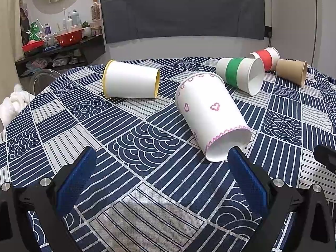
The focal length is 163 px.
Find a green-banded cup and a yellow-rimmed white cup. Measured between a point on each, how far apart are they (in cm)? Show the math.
Green-banded cup: at (241, 76), depth ≈ 27.3 cm
Yellow-rimmed white cup: at (131, 84), depth ≈ 26.7 cm
Gap in the image plane ≈ 19.8 cm
Depth gap = 27.3 - 26.7 = 0.6 cm
Distance = √(gap in the image plane² + depth gap²) = √(19.8² + 0.6²) = 19.8 cm
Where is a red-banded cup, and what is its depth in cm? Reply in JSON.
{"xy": [266, 57], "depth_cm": 36.8}
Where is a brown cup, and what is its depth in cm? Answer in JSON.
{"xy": [291, 71], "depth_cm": 31.8}
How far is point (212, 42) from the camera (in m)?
1.023
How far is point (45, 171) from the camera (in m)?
0.151
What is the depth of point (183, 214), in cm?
11.5
